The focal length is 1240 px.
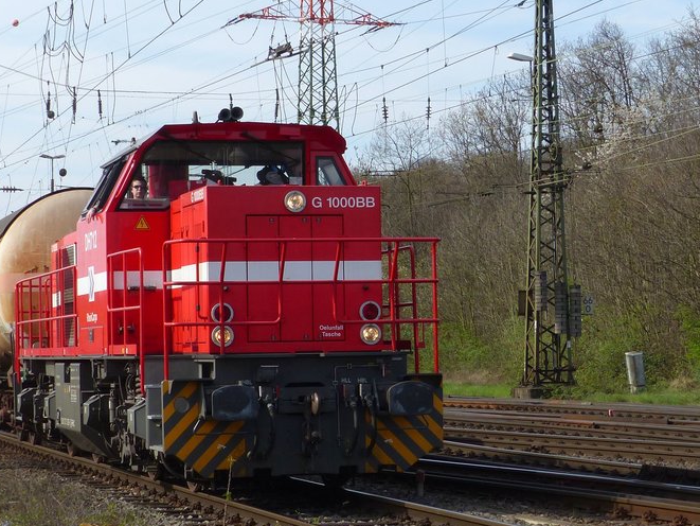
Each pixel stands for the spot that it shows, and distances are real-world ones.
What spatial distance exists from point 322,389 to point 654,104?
97.4ft

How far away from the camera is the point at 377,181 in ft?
167

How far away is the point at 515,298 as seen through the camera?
41220 mm

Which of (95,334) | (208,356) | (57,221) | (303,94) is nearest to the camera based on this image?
(208,356)

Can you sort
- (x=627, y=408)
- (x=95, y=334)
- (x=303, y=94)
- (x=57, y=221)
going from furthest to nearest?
(x=303, y=94), (x=627, y=408), (x=57, y=221), (x=95, y=334)

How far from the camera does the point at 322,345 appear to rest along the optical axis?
11778 mm

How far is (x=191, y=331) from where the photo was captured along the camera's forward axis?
1195 centimetres

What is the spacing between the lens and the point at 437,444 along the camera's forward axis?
1189 cm

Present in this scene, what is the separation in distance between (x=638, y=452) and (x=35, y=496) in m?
9.37

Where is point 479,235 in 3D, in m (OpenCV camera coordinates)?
(4.50, -0.94, 43.64)

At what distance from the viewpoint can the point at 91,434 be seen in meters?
14.0

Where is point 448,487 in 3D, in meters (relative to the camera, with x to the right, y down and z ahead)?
(1.09, 2.48, 13.86)

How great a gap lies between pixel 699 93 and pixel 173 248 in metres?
29.0

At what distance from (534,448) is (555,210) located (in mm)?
13528

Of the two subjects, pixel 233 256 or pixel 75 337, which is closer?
pixel 233 256

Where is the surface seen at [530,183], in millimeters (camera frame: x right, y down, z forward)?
(4425, -1943, 30808)

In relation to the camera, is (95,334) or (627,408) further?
(627,408)

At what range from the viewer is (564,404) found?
27.5 m

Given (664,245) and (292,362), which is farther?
(664,245)

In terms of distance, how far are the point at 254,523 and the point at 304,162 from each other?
3.66 metres

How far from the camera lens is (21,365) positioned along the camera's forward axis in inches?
699

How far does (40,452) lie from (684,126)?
24181 millimetres

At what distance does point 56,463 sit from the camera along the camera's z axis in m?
16.8
